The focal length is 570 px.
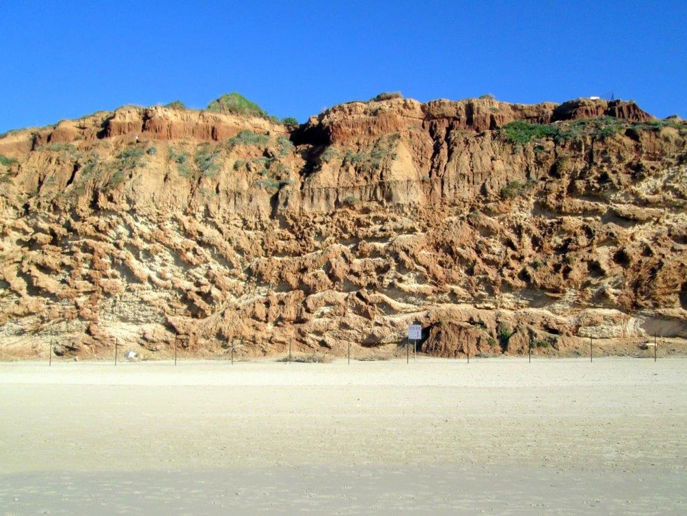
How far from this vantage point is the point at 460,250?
24.7m

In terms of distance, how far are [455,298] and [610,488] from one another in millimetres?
17902

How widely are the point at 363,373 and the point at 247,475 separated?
10.9 m

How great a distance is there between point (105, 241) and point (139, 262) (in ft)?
6.60

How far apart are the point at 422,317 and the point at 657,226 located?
10661 millimetres

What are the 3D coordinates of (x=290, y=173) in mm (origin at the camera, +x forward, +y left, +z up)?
(28781, 2680, 4295)

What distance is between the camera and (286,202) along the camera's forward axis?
1068 inches

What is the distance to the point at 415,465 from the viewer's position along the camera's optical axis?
7509 millimetres

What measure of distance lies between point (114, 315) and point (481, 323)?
52.6 ft

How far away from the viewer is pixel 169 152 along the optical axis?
98.0 ft

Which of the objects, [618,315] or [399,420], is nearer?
[399,420]

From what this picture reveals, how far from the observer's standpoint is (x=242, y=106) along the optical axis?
113 ft

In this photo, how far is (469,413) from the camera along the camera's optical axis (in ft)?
35.7

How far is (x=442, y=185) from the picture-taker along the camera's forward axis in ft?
87.3

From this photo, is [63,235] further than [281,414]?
Yes

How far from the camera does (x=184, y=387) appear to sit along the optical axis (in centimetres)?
1503

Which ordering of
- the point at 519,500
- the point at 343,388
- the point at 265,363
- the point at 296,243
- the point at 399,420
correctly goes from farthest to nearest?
the point at 296,243 > the point at 265,363 > the point at 343,388 > the point at 399,420 > the point at 519,500

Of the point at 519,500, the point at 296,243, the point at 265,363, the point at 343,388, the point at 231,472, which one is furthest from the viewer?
the point at 296,243

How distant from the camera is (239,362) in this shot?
868 inches

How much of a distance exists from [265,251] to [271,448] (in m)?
18.3

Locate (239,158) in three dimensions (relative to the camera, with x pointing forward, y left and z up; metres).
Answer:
(29.81, 5.48, 5.25)

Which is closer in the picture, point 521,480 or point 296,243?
point 521,480

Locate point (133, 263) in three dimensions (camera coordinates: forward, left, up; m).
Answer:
(25.91, 9.65, -0.27)
